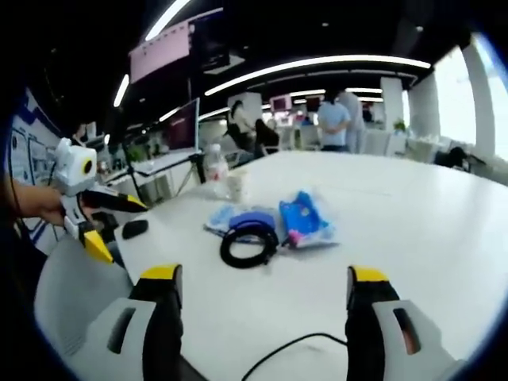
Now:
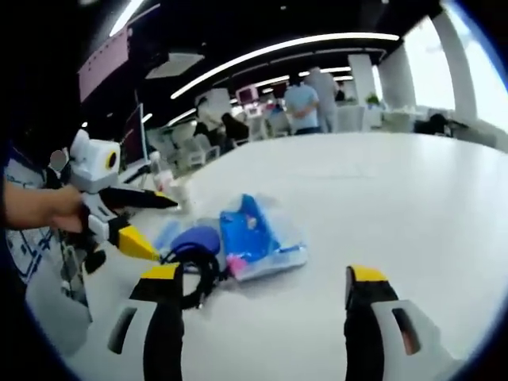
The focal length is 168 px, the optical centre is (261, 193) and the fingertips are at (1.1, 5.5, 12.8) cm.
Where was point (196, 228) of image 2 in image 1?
[252, 212]
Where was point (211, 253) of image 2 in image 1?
[271, 229]
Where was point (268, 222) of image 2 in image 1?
[319, 211]
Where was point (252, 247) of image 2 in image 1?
[306, 226]
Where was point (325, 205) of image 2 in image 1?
[353, 210]
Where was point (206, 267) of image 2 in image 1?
[268, 238]
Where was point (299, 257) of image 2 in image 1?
[336, 238]
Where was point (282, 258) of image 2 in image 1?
[328, 234]
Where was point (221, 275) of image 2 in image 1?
[281, 243]
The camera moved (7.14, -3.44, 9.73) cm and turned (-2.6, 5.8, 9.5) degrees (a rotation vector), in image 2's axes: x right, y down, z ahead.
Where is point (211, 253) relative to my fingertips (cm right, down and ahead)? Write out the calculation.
Match in image 1: (271, 229)
Lens distortion: too large to triangulate
Estimated depth ≈ 22.8 cm
Right of the camera ≈ -7.4 cm
Down from the camera ≈ 8.8 cm
From the fingertips = (right, down, depth) − fingertips = (-7.4, 8.8, 22.8) − (1.1, 5.5, 12.8) = (-8.5, 3.3, 10.0) cm
If I closed now, would that point be between the fingertips? no
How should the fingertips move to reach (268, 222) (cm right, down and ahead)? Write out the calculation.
Match in image 1: (319, 211)
Lens distortion: too large to triangulate
Estimated depth ≈ 22.4 cm
Right of the camera = (x − centre x) × depth ÷ focal length = (268 − 261) × 22.4 ÷ 168 = 0.9 cm
Down from the camera = (y − centre y) × depth ÷ focal length = (222 − 193) × 22.4 ÷ 168 = 3.9 cm
From the fingertips = (right, down, depth) − fingertips = (0.9, 3.9, 22.4) − (1.1, 5.5, 12.8) = (-0.2, -1.6, 9.6) cm
If I closed now, would that point be between the fingertips? no
